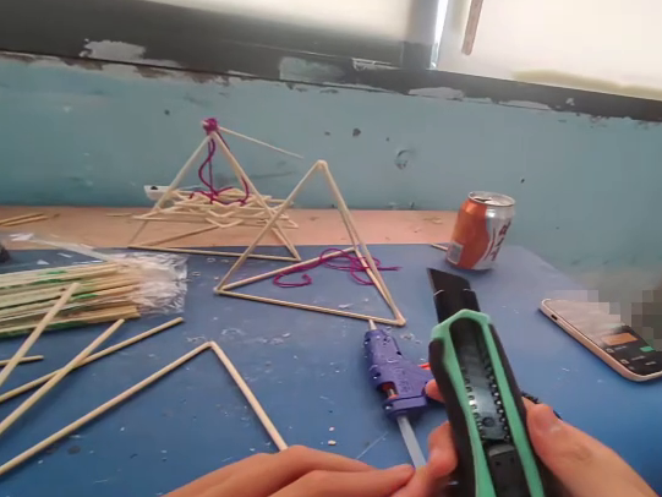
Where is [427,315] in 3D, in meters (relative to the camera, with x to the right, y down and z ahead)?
(0.096, 0.088, 0.377)

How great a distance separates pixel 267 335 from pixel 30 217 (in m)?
0.435

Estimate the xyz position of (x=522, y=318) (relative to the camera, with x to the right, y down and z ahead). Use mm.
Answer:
(198, 92, 365)

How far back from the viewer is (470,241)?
447 millimetres

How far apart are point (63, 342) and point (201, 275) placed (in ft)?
0.483

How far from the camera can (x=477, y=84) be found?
2.138 ft

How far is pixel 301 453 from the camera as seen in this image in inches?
5.46

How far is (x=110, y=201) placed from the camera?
0.698m

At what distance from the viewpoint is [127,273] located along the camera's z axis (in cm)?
41.4

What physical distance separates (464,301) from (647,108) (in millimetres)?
823

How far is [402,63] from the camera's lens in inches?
24.94

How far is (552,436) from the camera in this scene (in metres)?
0.123

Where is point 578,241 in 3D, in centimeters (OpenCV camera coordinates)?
(60.7, -3.7, 88.4)

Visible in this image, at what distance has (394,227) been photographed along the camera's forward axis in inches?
24.77

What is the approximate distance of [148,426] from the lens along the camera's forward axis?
261 mm
